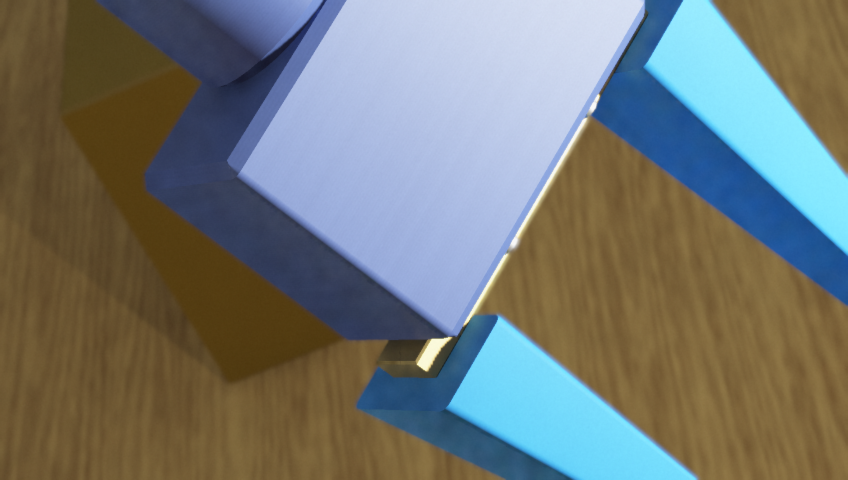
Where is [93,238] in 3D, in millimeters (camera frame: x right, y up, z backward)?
(-373, 2, -3393)

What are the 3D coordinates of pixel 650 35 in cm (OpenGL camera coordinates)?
(4.8, 4.3, -63.2)

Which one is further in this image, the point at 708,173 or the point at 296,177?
the point at 708,173

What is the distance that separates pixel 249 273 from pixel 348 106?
7.870 feet

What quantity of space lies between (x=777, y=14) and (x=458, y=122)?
2.586 metres

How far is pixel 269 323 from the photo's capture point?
3.020 meters

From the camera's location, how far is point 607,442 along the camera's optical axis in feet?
2.042

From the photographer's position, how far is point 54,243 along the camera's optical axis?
3.421 metres

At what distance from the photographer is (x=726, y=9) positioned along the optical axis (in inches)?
125.97

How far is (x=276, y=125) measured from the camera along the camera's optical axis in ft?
1.910

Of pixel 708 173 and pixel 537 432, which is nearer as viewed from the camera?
pixel 537 432

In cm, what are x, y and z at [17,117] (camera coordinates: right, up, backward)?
(-49.7, 15.0, -368.0)

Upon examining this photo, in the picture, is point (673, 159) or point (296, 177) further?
point (673, 159)

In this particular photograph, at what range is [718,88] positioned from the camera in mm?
635

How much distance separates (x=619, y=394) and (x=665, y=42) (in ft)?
7.142

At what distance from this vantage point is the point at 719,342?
278.8 centimetres

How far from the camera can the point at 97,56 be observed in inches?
114.65

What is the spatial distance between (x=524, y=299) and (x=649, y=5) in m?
2.326

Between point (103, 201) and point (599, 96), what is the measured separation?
2841 mm

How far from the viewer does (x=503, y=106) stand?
60.6 cm

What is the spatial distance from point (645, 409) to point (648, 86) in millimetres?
2143
